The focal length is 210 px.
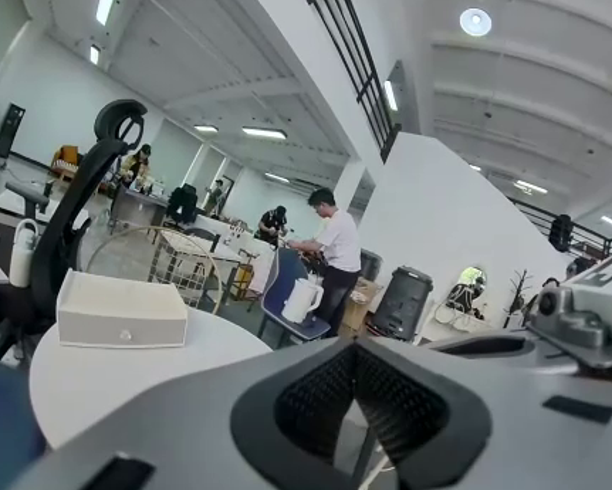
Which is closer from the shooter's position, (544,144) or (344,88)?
(344,88)

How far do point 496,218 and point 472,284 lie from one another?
1260 mm

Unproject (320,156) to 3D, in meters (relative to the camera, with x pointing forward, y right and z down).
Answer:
(4.210, 0.248, -1.805)

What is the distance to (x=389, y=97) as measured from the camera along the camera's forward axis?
466.7 centimetres

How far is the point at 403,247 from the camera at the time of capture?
11.178 feet

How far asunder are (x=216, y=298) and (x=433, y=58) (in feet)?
22.323

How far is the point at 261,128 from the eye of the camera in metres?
3.574

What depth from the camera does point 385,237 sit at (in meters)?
3.601

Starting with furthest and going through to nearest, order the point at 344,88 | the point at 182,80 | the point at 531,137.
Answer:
the point at 531,137, the point at 182,80, the point at 344,88

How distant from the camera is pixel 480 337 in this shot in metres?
0.118

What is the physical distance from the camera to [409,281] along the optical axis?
2653mm

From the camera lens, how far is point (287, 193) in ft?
21.996

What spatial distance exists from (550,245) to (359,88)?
4.061m

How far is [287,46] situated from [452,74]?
17.335 feet

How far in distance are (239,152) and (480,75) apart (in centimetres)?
679.9

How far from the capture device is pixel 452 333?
257.7 cm

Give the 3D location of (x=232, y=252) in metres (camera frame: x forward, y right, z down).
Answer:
(2.254, -0.768, 0.076)

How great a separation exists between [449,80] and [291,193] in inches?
224.31

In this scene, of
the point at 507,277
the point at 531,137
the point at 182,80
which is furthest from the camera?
the point at 531,137

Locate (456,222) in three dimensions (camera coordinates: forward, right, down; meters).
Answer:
(3.025, 2.507, -0.373)

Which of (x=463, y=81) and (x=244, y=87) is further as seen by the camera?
(x=463, y=81)

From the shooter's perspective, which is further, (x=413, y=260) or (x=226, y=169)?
(x=226, y=169)

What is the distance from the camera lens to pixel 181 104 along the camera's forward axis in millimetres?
4080
